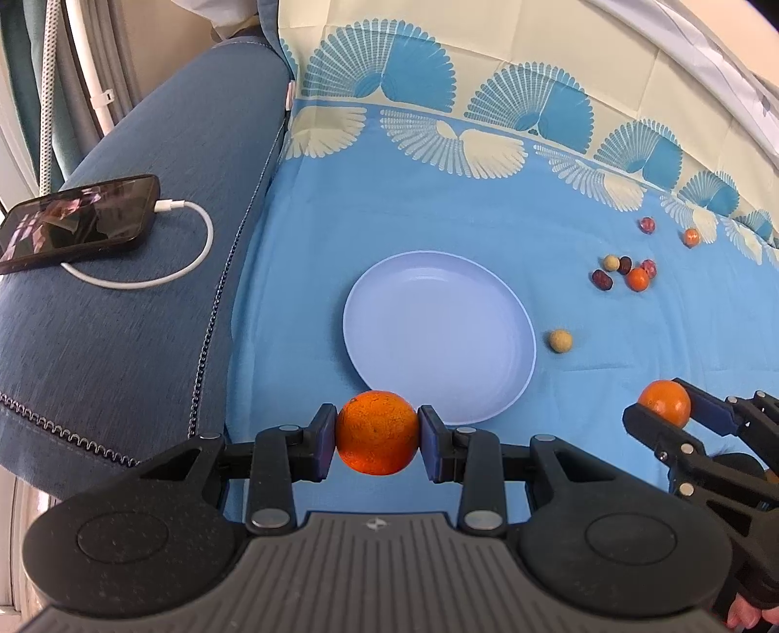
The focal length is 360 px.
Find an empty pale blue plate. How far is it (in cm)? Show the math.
Location: (438, 336)
Edge pixels: (350, 291), (532, 376)
Apparent size = sqrt((532 - 350)^2 + (376 - 291)^2) = 201 px
Real size ≈ 20.4 cm
Depth = focal length * real size / apparent size = 360 * 20.4 / 201 = 36.5 cm
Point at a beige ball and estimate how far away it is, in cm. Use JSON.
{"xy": [559, 341], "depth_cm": 37.5}
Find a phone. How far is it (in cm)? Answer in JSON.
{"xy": [78, 220], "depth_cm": 18.8}
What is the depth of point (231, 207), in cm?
34.6
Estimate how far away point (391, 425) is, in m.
0.131
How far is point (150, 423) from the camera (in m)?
0.201
